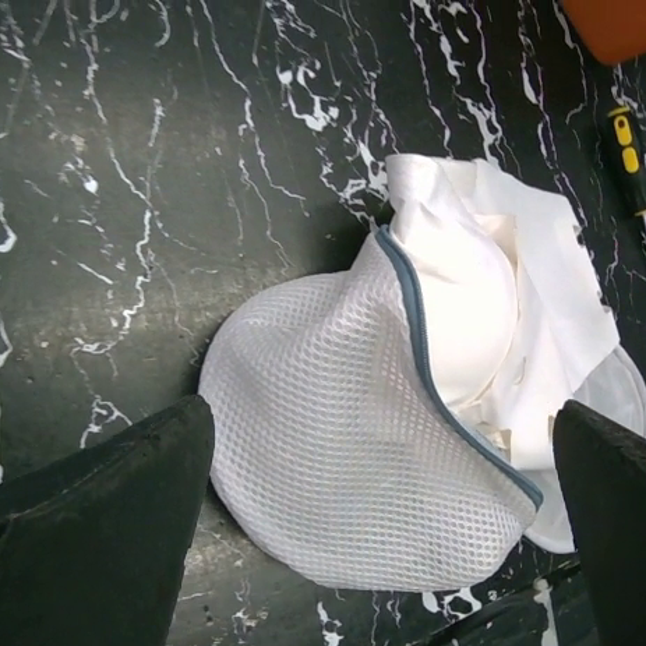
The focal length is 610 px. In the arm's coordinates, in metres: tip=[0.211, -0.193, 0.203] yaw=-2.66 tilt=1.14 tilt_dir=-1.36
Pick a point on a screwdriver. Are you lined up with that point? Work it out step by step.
Screwdriver: pixel (629, 149)
Spot straight below the gripper: (236, 430)
Error right in the picture ≈ 0.301 m
Error up in the picture ≈ 0.222 m
Picture right, in the arm's axes = (cos(yaw), sin(yaw)) = (cos(-2.66), sin(-2.66)) = (-0.886, -0.463)
Picture up, in the arm's axes = (-sin(yaw), cos(yaw)) = (0.463, -0.886)
Move = error right · picture right + error up · picture up = 0.301 · (-0.886, -0.463) + 0.222 · (0.463, -0.886) = (-0.164, -0.336) m
Target = tip + move = (0.211, -0.193) + (-0.164, -0.336) = (0.047, -0.529) m
Distance to move = √((-0.164)² + (-0.336)²) = 0.374 m
Lined up (within 0.02 m)? 0.374 ≥ 0.02, so no
